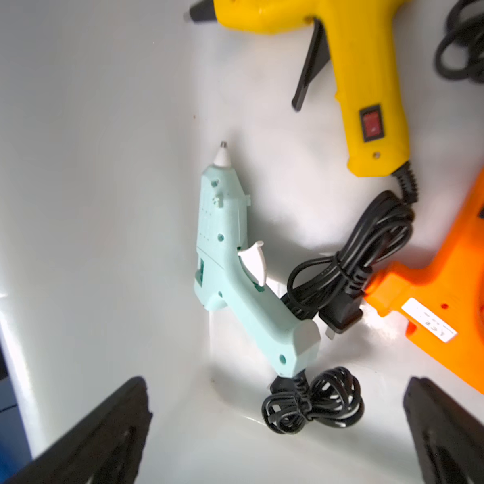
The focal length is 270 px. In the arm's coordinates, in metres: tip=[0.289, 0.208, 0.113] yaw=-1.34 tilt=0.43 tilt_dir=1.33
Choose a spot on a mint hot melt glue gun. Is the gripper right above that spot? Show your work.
Mint hot melt glue gun: at (230, 278)
Going straight down, the gripper lands at: (332, 293)
Gap right in the image ≈ -0.065 m
Gap up in the image ≈ 0.002 m
Image right, in the arm's axes = (cos(yaw), sin(yaw)) = (cos(-1.34), sin(-1.34)) = (0.229, -0.973)
Image up, in the arm's axes = (-sin(yaw), cos(yaw)) = (0.973, 0.229)
Move = gap right × image right + gap up × image up = -0.065 × (0.229, -0.973) + 0.002 × (0.973, 0.229) = (-0.013, 0.064) m
Target = tip + move = (0.289, 0.208) + (-0.013, 0.064) = (0.276, 0.272) m
Length of the move = √((-0.013)² + 0.064²) = 0.065 m
Lined up (within 0.02 m)? 0.065 ≥ 0.02, so no
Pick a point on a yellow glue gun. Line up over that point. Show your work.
Yellow glue gun: at (354, 22)
Going straight down, the gripper lands at: (332, 293)
Gap right in the image ≈ 0.004 m
Gap up in the image ≈ 0.131 m
Image right, in the arm's axes = (cos(yaw), sin(yaw)) = (cos(-1.34), sin(-1.34)) = (0.229, -0.973)
Image up, in the arm's axes = (-sin(yaw), cos(yaw)) = (0.973, 0.229)
Move = gap right × image right + gap up × image up = 0.004 × (0.229, -0.973) + 0.131 × (0.973, 0.229) = (0.128, 0.026) m
Target = tip + move = (0.289, 0.208) + (0.128, 0.026) = (0.417, 0.234) m
Length of the move = √(0.128² + 0.026²) = 0.131 m
Lined up already (within 0.02 m)? 0.131 ≥ 0.02, so no
